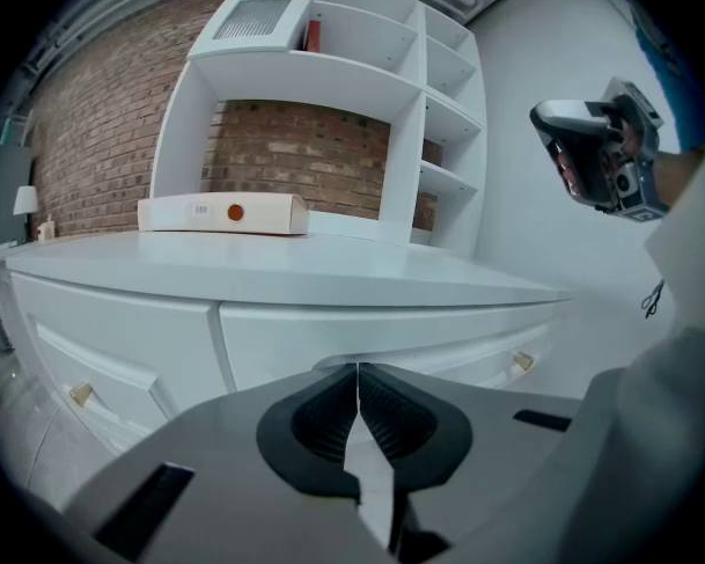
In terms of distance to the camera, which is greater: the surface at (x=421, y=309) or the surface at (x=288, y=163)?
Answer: The surface at (x=288, y=163).
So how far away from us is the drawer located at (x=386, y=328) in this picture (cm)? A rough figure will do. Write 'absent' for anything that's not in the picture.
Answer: 10 cm.
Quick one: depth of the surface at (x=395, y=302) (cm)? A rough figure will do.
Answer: 10 cm.
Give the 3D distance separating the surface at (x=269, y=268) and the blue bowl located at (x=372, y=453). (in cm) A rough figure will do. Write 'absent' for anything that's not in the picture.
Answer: absent
